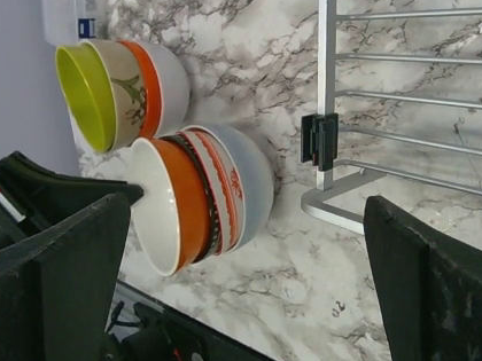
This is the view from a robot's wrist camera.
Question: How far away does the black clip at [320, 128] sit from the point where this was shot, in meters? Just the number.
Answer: 0.265

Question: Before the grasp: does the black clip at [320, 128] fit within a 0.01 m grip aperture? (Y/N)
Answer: N

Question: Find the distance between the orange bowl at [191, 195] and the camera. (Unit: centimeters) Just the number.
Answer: 34.3

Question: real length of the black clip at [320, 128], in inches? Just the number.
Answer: 1.3

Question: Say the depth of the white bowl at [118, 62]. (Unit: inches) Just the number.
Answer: 16.9

